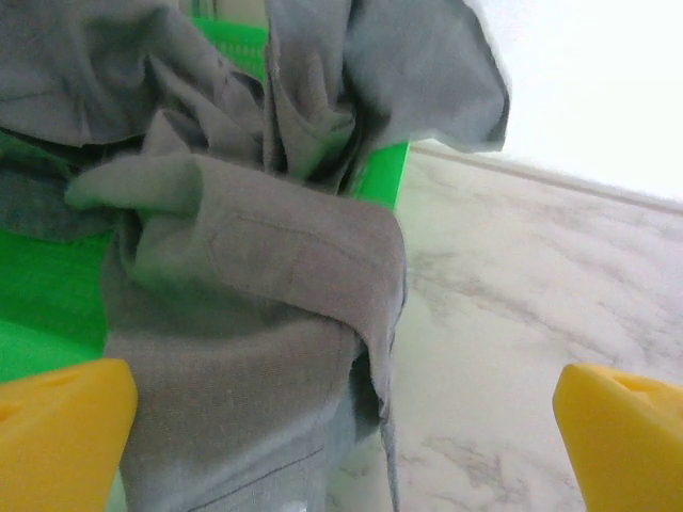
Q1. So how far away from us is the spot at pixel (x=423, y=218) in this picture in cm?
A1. 35.7

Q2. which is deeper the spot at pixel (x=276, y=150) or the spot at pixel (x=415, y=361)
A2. spot at pixel (x=415, y=361)

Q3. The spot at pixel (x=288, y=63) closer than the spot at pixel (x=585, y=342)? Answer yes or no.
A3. yes

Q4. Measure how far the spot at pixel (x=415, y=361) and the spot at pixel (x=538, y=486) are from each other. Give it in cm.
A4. 8.2

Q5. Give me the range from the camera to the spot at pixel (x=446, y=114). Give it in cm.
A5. 21.1

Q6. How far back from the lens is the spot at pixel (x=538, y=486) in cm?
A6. 19.1

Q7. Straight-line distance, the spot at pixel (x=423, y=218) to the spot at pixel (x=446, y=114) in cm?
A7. 15.3

